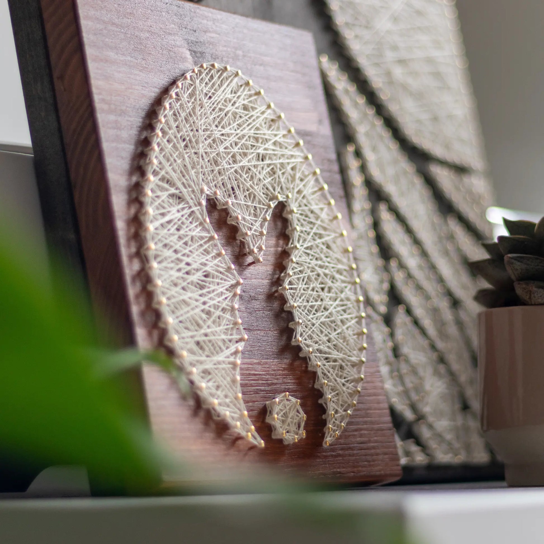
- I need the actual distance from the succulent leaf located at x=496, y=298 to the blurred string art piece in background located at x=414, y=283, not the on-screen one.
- 0.121 meters
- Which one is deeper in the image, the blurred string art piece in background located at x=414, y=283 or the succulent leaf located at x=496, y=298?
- The blurred string art piece in background
